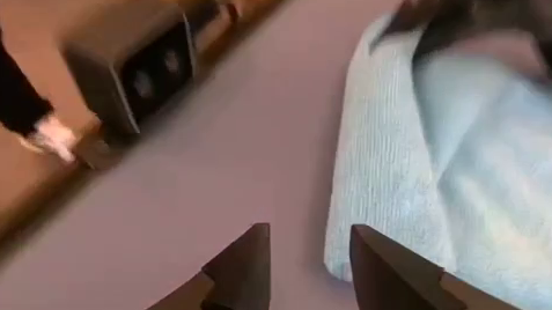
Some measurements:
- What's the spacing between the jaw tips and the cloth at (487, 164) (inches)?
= 6.2
